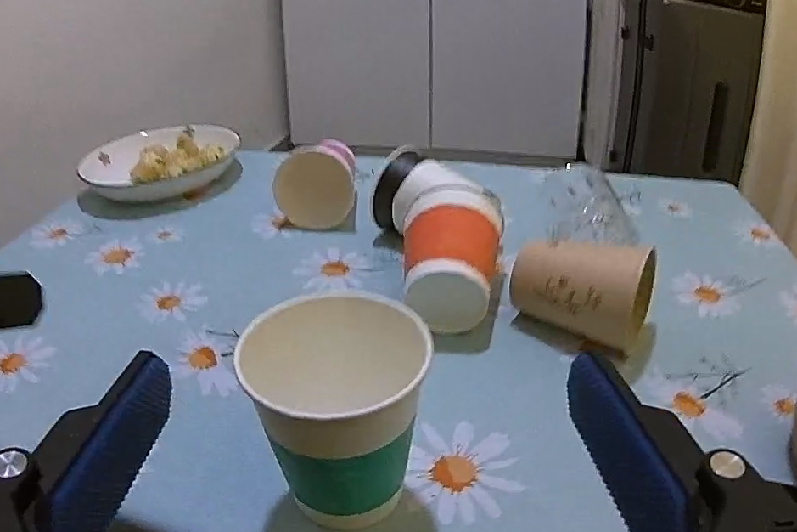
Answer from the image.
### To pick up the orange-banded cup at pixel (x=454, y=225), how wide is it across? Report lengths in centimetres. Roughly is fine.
About 6cm.

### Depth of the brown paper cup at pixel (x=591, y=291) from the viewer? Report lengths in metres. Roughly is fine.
It's about 0.29m away.

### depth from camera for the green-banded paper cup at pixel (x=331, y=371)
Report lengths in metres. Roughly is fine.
Estimated at 0.22m.

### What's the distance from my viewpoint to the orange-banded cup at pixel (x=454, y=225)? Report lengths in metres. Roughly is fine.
Estimated at 0.35m.

